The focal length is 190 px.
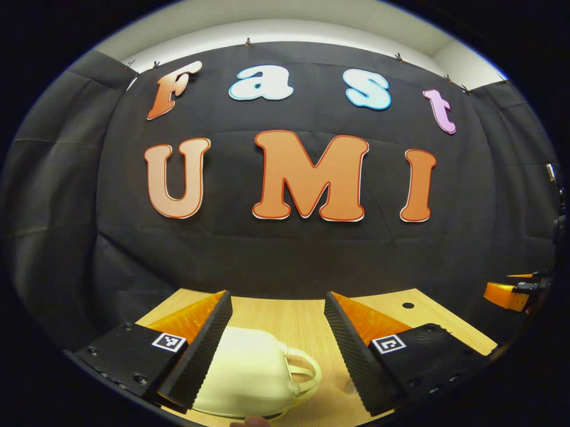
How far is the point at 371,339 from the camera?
0.07 meters

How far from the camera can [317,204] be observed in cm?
50.4

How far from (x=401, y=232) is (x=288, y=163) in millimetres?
398

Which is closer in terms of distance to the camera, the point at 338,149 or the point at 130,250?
the point at 338,149

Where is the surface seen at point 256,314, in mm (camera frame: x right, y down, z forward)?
(-91, 371, 529)

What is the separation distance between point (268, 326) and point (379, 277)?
399mm

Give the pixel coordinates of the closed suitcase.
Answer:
(251, 376)

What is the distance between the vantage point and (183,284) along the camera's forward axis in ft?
2.13

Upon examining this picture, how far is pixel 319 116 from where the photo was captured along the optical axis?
0.44m

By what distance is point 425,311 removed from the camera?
15.49 inches

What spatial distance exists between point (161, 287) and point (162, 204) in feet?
1.44

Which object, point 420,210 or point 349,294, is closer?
point 420,210

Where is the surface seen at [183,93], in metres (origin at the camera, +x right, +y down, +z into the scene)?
(-0.351, -0.483, 0.466)

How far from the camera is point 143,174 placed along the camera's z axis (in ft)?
1.82

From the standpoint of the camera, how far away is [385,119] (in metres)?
0.41

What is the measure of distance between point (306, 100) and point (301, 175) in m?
0.24

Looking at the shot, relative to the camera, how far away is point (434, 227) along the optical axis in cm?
46.8
